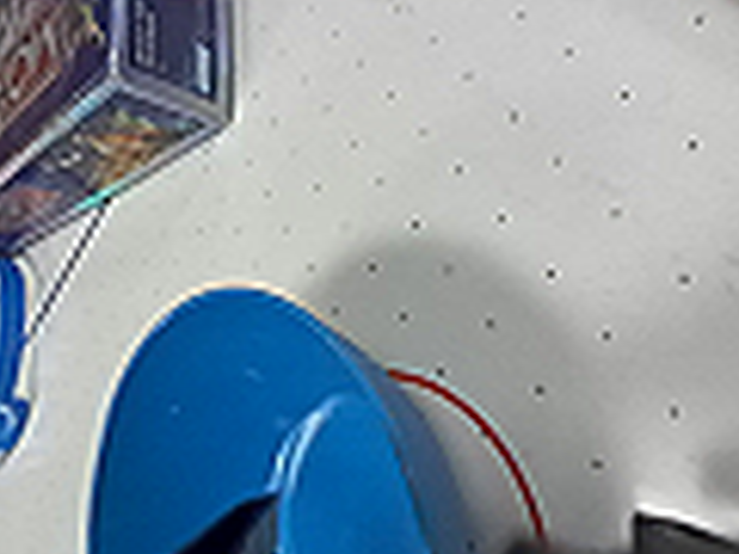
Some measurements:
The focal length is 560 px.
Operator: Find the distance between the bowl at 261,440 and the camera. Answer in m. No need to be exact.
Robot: 0.22
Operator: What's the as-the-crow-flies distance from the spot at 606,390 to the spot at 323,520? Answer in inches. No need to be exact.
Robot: 5
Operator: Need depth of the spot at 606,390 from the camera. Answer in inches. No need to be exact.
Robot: 6
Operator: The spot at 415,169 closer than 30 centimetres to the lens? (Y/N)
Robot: Y
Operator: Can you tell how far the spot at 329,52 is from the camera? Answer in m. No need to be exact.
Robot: 0.24
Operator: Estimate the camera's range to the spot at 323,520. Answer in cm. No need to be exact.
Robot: 21
